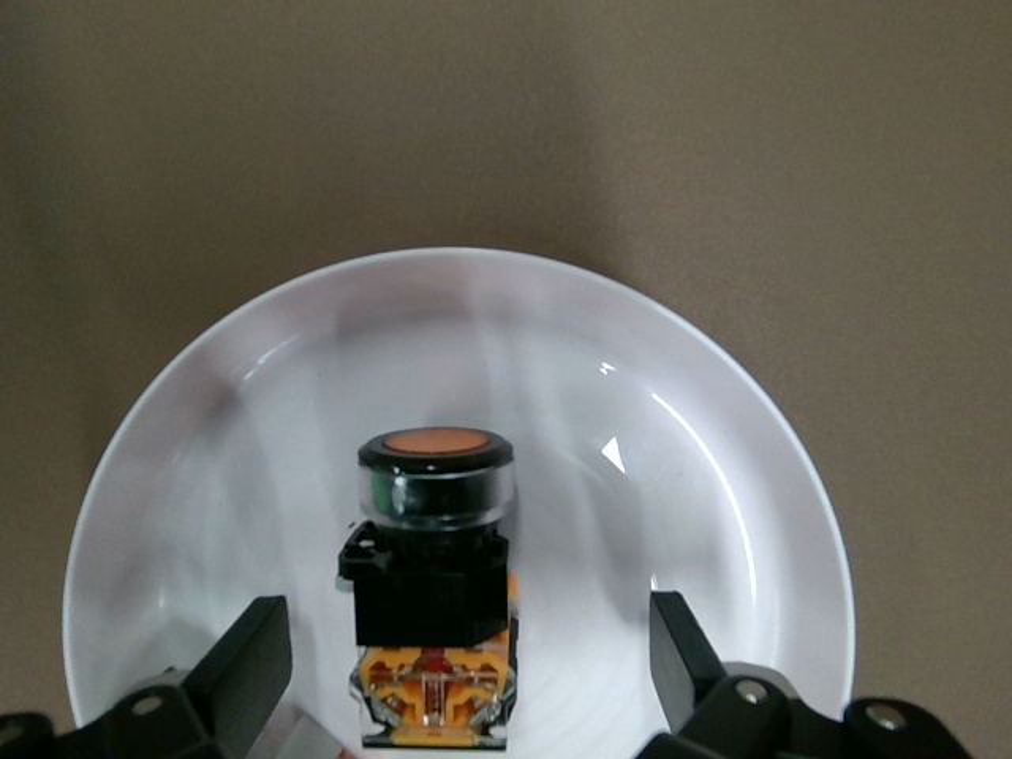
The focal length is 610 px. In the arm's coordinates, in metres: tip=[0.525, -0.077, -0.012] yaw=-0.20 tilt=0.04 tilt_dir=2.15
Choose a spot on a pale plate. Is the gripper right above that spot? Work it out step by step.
Pale plate: at (696, 459)
Spot straight below the gripper: (469, 604)
Offset right in the picture ≈ 0.058 m
Offset up in the picture ≈ 0.040 m
Picture right, in the arm's axes = (cos(yaw), sin(yaw)) = (cos(-0.20), sin(-0.20)) = (0.980, -0.199)
Picture up, in the arm's axes = (-sin(yaw), cos(yaw)) = (0.199, 0.980)
Move = offset right · picture right + offset up · picture up = 0.058 · (0.980, -0.199) + 0.040 · (0.199, 0.980) = (0.065, 0.028) m
Goal = tip + move = (0.525, -0.077) + (0.065, 0.028) = (0.590, -0.049) m
Distance to move = √(0.065² + 0.028²) = 0.071 m
Lined up (within 0.02 m)? 0.071 ≥ 0.02, so no
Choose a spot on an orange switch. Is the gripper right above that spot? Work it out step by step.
Orange switch: at (430, 598)
Spot straight below the gripper: (469, 604)
Offset right in the picture ≈ -0.004 m
Offset up in the picture ≈ 0.016 m
Picture right, in the arm's axes = (cos(yaw), sin(yaw)) = (cos(-0.20), sin(-0.20)) = (0.980, -0.199)
Picture up, in the arm's axes = (-sin(yaw), cos(yaw)) = (0.199, 0.980)
Move = offset right · picture right + offset up · picture up = -0.004 · (0.980, -0.199) + 0.016 · (0.199, 0.980) = (-0.001, 0.016) m
Goal = tip + move = (0.525, -0.077) + (-0.001, 0.016) = (0.524, -0.061) m
Distance to move = √((-0.001)² + 0.016²) = 0.016 m
Lined up (within 0.02 m)? 0.016 < 0.02, so yes
